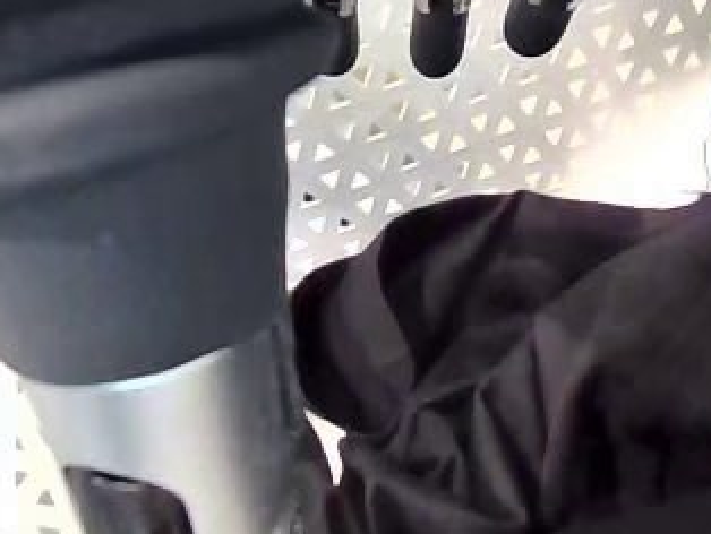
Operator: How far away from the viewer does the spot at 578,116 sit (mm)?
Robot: It's 290 mm away.
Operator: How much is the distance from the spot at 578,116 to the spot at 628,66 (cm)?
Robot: 2.7 cm
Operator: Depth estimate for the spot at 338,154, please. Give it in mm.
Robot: It's about 266 mm away.
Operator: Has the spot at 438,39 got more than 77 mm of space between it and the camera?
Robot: Yes
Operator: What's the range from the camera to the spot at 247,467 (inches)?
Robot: The spot at 247,467 sits about 2.7 in away.
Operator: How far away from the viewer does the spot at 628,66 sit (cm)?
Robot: Roughly 28.5 cm.
